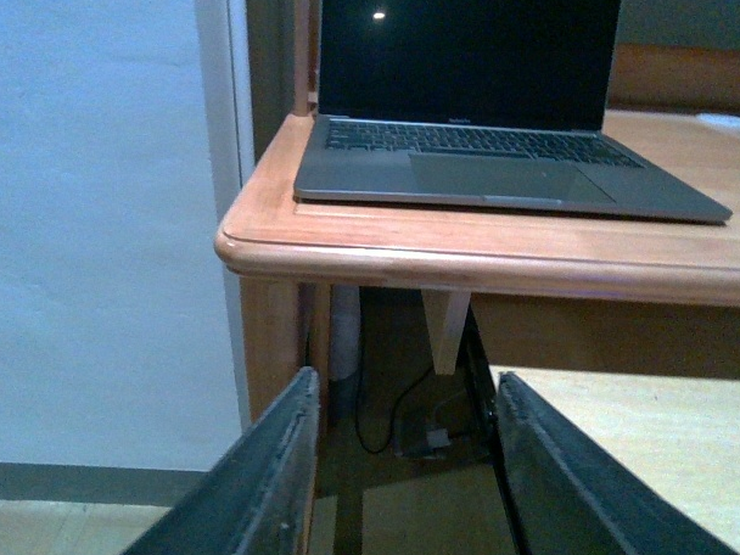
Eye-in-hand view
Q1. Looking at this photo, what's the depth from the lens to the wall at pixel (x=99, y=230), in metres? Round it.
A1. 0.61

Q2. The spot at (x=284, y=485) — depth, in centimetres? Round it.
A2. 7

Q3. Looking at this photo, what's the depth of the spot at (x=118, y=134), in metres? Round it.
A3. 0.56

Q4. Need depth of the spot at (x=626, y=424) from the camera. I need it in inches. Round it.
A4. 11

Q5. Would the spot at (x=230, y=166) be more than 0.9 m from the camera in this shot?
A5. No

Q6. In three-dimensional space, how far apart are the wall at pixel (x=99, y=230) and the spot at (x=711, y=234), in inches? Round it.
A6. 25

